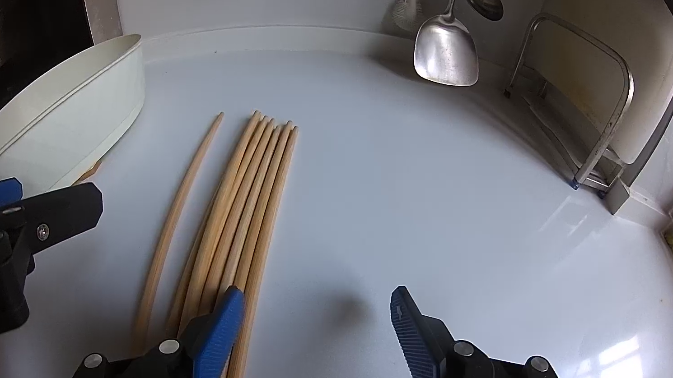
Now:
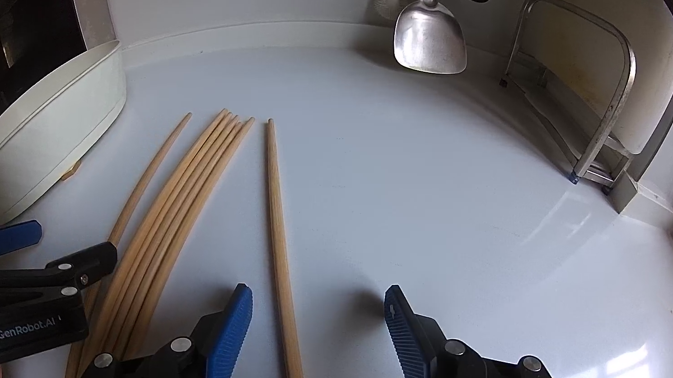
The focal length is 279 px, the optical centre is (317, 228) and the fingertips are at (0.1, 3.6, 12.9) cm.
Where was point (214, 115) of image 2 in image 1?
[247, 116]
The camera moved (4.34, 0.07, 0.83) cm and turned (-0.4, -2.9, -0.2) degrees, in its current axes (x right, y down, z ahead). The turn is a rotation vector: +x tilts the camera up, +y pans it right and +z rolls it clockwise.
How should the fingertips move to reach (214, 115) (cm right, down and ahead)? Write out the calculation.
Same point in image 1: (247, 116)
Lens distortion: too large to triangulate
Estimated depth ≈ 22.1 cm
Right of the camera ≈ -9.2 cm
Down from the camera ≈ -10.0 cm
Offset = (right, down, depth) − fingertips = (-9.2, -10.0, 22.1) − (0.1, 3.6, 12.9) = (-9.3, -13.6, 9.2) cm
Is that point where the fingertips would close? no
